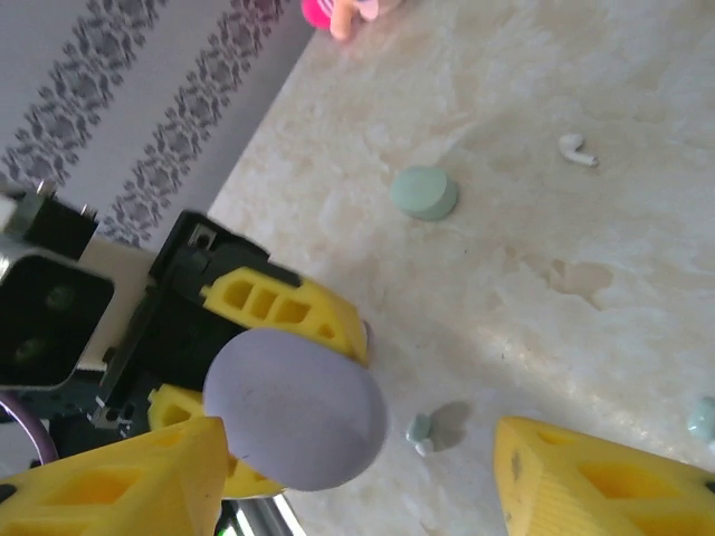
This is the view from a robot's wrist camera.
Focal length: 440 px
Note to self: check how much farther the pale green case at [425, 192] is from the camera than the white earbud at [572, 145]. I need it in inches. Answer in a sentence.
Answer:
It's 2.0 inches farther away.
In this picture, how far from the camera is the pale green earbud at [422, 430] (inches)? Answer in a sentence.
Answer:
That's 12.0 inches.
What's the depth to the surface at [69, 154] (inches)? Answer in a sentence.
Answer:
The surface at [69, 154] sits about 22.5 inches away.
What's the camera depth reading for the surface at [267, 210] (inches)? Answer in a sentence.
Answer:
It's roughly 21.7 inches from the lens.
